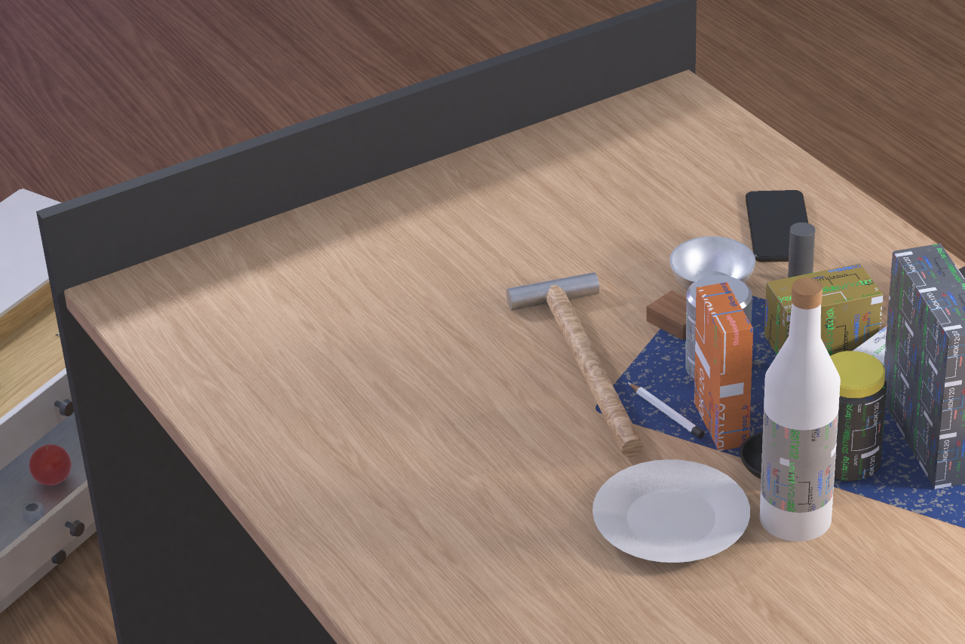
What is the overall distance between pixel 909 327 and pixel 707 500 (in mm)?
286

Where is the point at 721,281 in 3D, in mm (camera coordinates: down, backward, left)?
(-46, -2576, -272)

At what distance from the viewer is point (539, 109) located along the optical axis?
3079 millimetres

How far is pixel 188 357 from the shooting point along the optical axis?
2.689 m

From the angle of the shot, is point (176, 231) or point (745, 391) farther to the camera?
point (176, 231)

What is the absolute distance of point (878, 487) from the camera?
2.443 meters

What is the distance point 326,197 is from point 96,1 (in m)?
2.686

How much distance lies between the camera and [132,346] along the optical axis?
8.894ft

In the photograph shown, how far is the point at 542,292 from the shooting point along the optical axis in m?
2.728

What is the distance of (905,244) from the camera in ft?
9.236

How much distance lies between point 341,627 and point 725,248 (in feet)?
2.496

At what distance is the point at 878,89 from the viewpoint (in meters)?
4.977

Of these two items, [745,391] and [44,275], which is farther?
[44,275]

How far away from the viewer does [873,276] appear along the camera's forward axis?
2.763m

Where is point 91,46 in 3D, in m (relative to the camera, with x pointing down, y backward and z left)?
(-0.644, -5.289, 0.913)

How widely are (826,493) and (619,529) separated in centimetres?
22.0

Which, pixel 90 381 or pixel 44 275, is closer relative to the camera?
pixel 90 381
